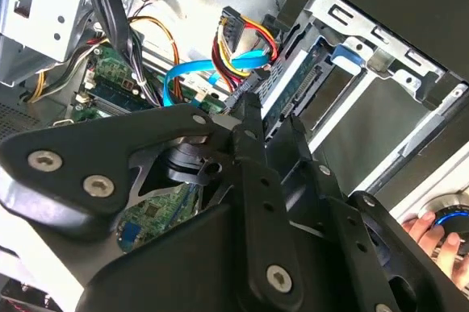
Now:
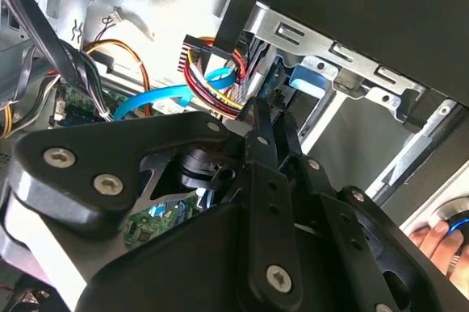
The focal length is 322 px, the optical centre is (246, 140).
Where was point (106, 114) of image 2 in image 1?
[143, 83]
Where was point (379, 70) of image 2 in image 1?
[409, 53]
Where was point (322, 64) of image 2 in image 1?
[360, 46]
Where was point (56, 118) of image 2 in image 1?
[87, 86]
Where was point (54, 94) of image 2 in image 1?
[85, 65]
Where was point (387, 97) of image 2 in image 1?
[410, 79]
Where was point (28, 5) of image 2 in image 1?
out of view
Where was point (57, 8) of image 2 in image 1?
out of view
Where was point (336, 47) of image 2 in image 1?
[377, 30]
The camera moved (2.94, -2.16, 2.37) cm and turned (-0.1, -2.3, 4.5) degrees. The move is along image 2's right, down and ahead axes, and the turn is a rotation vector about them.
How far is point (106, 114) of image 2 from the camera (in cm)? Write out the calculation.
Match in image 1: (143, 83)
Lens distortion: small
Corrected for the turn = (143, 83) rotated by (0.1, 2.3, -4.5) degrees = (153, 91)
Shift in x = 153 − 106 = 47 px
Pixels from centre = 153 − 246 = -93 px
Depth = (focal length × move right − pixels from centre × move ahead) / shift = (322 × 2.94 − (-93) × 2.37) / 47 = (946.68 − (-220.41)) / 47 = 1167.09 / 47 = 24.8 cm
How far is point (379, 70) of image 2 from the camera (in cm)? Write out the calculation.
Match in image 1: (409, 53)
Lens distortion: small
Corrected for the turn = (409, 53) rotated by (0.1, 2.3, -4.5) degrees = (418, 37)
Shift in x = 418 − 379 = 39 px
Pixels from centre = 418 − 246 = 172 px
Depth = (focal length × move right − pixels from centre × move ahead) / shift = (322 × 2.94 − 172 × 2.37) / 39 = (946.68 − 407.64) / 39 = 539.04 / 39 = 13.8 cm
